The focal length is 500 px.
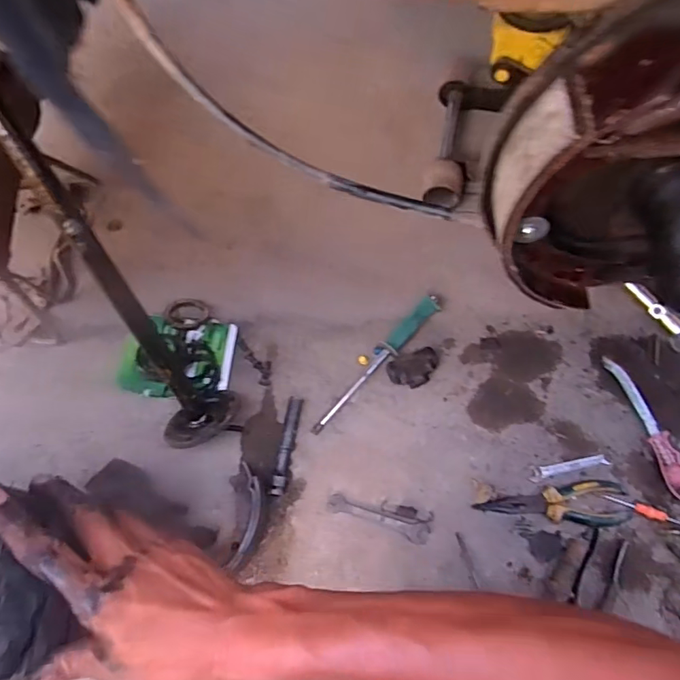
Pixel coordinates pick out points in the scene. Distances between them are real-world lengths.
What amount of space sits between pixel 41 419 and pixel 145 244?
11.73 inches

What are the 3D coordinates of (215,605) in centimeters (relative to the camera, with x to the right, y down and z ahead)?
(-7.8, 16.9, 31.6)

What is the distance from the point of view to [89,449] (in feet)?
2.268

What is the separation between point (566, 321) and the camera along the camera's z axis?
2.339 ft

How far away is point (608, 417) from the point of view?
2.137 ft

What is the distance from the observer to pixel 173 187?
33.04 inches

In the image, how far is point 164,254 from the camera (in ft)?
2.648

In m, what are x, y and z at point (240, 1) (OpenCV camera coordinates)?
(-0.185, -0.643, 1.009)

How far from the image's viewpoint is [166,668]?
29.9cm

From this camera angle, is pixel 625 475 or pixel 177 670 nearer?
pixel 177 670

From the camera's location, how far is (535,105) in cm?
27.3

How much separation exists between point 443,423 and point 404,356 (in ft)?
0.343

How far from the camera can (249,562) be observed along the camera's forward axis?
622 millimetres

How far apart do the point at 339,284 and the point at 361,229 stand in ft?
0.293

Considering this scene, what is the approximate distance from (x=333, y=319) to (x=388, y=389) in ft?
0.435

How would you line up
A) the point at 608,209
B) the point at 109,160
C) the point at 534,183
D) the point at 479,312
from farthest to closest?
the point at 109,160 > the point at 479,312 > the point at 608,209 > the point at 534,183

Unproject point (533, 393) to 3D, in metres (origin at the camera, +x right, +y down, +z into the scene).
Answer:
(0.271, 0.076, 0.678)

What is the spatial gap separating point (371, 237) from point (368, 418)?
271mm

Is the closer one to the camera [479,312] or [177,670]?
[177,670]

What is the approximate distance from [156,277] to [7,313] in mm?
212

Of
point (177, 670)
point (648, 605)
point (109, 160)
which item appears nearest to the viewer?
point (177, 670)

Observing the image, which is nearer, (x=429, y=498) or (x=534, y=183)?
(x=534, y=183)

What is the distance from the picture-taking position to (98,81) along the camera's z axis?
0.908 metres
